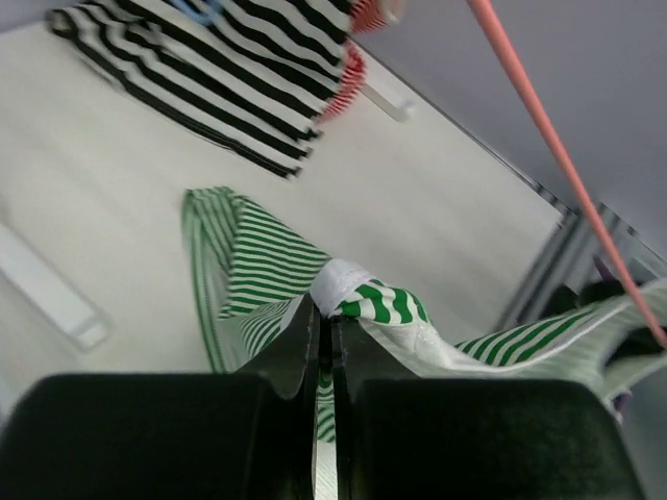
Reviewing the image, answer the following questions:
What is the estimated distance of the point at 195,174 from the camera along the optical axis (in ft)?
1.608

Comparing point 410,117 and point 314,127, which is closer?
point 314,127

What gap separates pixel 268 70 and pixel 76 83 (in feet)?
0.793

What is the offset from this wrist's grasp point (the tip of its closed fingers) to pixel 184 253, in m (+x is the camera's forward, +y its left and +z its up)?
(0.293, 0.162, 0.019)

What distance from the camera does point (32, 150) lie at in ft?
1.467

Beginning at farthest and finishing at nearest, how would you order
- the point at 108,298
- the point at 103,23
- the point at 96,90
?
the point at 103,23 > the point at 96,90 > the point at 108,298

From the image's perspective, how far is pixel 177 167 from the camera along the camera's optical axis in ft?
1.602

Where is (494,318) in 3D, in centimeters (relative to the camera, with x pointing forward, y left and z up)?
(51.6, -20.3, -8.2)

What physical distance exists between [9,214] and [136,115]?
183mm

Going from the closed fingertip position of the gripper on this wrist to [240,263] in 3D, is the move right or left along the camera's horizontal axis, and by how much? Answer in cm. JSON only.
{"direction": "left", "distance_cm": 9.9}

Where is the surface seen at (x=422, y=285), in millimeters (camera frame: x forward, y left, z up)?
(508, -109, -40)

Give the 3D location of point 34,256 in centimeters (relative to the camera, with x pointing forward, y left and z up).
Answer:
(38.1, 28.5, -0.3)

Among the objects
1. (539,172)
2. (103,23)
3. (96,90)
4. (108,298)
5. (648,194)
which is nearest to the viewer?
(108,298)

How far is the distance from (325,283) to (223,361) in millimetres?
305

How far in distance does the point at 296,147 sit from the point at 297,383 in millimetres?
509

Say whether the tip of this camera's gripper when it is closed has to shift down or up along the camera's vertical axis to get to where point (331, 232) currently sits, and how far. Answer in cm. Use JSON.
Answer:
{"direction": "up", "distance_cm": 4.5}

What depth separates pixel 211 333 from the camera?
41.0 centimetres

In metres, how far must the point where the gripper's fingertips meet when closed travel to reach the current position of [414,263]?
0.385

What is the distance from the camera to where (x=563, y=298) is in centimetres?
52.9

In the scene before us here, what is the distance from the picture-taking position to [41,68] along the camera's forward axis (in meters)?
0.499

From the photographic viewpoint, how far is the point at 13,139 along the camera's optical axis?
448mm

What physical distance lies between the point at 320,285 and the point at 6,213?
43.3 cm

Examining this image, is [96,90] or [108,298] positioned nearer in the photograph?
[108,298]

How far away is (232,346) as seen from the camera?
0.409m

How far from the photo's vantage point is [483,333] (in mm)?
500

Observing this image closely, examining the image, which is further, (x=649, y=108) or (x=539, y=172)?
(x=539, y=172)

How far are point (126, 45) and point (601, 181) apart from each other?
29.35 inches
